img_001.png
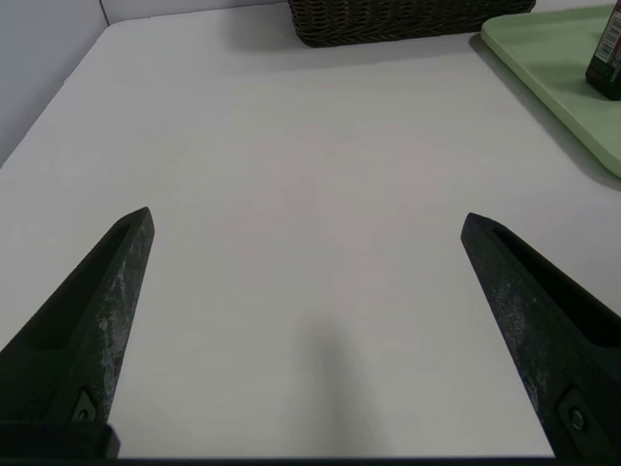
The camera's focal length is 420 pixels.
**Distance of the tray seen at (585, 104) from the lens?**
33.1 cm.

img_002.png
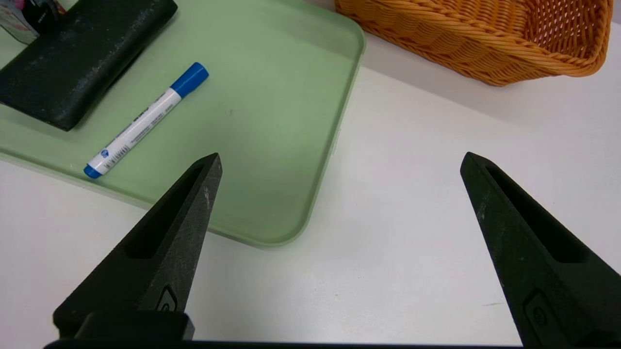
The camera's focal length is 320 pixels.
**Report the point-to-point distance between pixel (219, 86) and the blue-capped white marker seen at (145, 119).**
7.9 cm.

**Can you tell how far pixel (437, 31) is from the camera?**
30.9 cm.

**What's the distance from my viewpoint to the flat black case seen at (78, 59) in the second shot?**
27.1 cm.

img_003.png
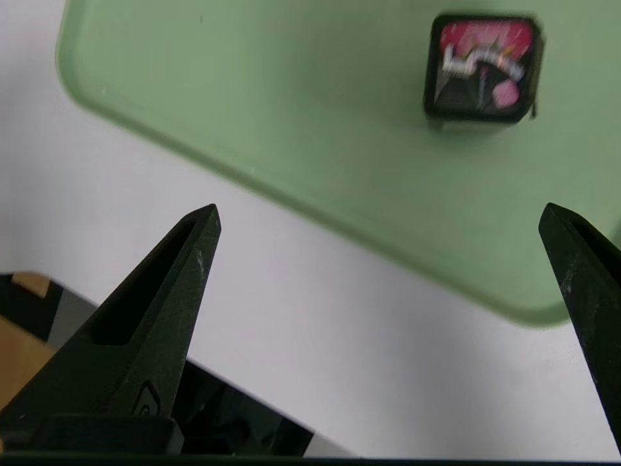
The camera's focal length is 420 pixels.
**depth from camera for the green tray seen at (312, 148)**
26.7 cm.

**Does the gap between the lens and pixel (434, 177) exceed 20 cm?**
Yes.

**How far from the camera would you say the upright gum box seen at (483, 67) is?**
15.8 cm.

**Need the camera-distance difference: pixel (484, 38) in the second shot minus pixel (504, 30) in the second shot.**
-9.6 cm.

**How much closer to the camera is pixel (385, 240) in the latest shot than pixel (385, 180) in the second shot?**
5.7 cm.

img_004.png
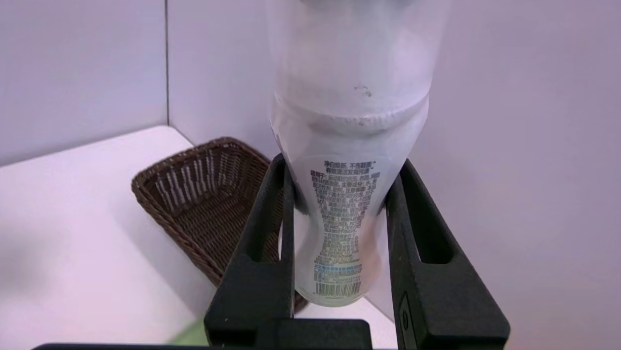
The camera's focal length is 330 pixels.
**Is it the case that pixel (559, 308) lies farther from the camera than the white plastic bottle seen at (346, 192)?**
Yes.

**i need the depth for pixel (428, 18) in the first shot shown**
42.8 cm.

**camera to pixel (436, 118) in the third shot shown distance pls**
17.2 cm.

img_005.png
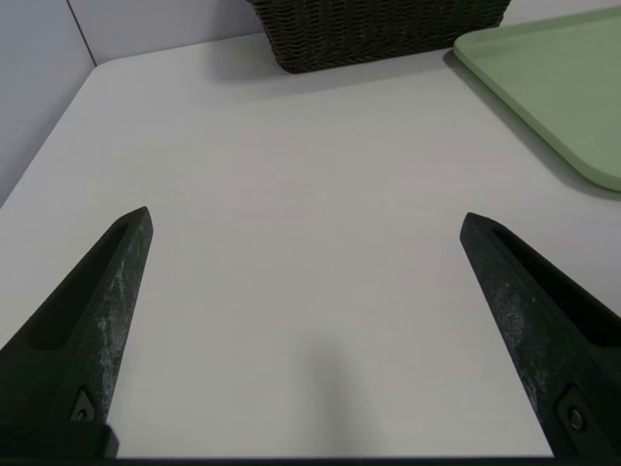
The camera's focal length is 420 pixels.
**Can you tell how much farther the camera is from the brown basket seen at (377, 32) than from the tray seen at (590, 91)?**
7.1 cm.

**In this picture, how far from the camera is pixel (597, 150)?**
30.0 cm.

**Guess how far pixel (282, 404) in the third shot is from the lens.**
30.4 cm.

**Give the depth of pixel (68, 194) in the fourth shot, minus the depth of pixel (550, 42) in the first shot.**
11.7 cm.

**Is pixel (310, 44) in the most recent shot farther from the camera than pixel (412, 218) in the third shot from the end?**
Yes.

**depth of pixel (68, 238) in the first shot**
25.6 cm.

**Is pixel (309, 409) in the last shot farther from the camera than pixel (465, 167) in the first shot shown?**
No.

